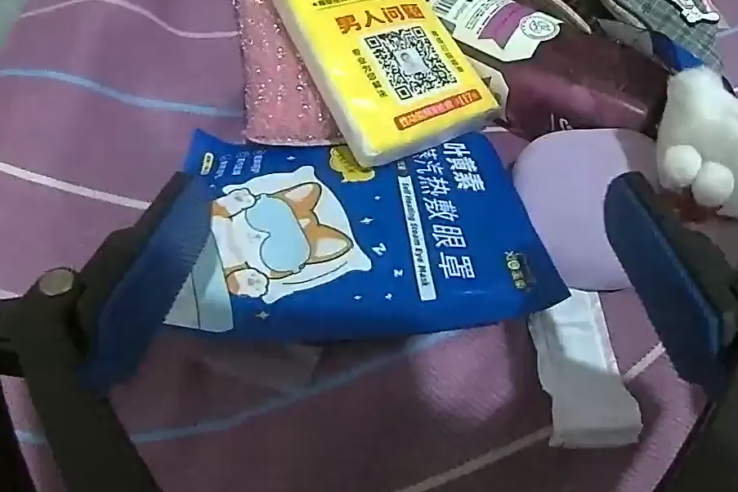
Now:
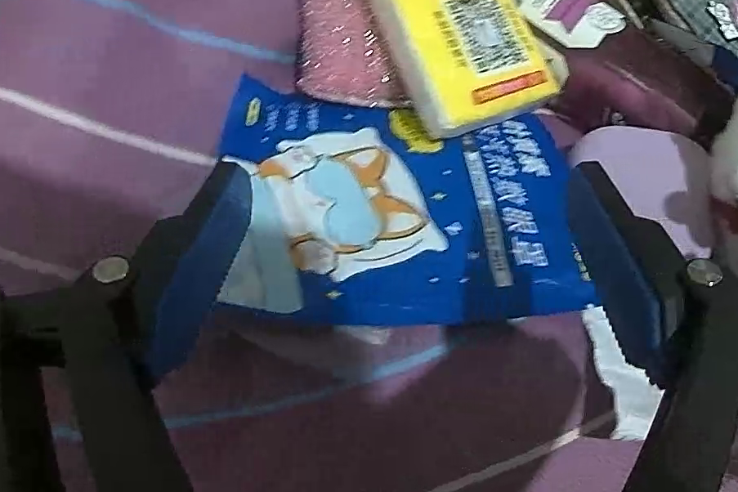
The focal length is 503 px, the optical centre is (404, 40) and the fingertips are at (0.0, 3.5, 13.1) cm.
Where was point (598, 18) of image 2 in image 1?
[532, 28]
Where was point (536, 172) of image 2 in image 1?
[471, 188]
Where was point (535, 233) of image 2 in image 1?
[463, 247]
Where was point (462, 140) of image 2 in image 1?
[396, 166]
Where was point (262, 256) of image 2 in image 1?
[200, 284]
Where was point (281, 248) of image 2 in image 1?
[218, 277]
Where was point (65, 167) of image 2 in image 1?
[43, 220]
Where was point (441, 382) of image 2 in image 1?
[379, 394]
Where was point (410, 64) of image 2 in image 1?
[333, 102]
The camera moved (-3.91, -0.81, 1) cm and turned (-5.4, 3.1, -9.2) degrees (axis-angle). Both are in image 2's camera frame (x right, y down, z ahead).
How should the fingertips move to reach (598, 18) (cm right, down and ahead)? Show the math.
Same point in image 1: (532, 28)
Lens distortion: too large to triangulate
Depth by eye ≈ 21.8 cm
Right of the camera ≈ 8.9 cm
Down from the camera ≈ -1.0 cm
From the fingertips = (right, down, depth) - fingertips = (8.9, -1.0, 21.8) - (0.0, 3.5, 13.1) = (8.9, -4.5, 8.7) cm
Would the fingertips close on that exact spot? no
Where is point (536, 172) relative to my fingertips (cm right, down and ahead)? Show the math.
Same point in image 1: (471, 188)
Lens distortion: small
Corrected for the turn = (471, 188) rotated by (5.4, -3.1, 9.2) degrees = (422, 144)
Parallax in x = 422 - 536 = -114 px
Pixels from centre = 422 - 404 = 18 px
Depth = (focal length · move right - pixels from centre · move ahead) / parallax = (503 · (-3.91) - 18 · 1) / (-114) = (-1966.73 - 18) / (-114) = -1984.73 / (-114) = 17.4 cm
Right of the camera ≈ 4.8 cm
Down from the camera ≈ 4.8 cm
From the fingertips = (right, down, depth) - fingertips = (4.8, 4.8, 17.4) - (0.0, 3.5, 13.1) = (4.8, 1.3, 4.3) cm
Would the fingertips close on that exact spot? no
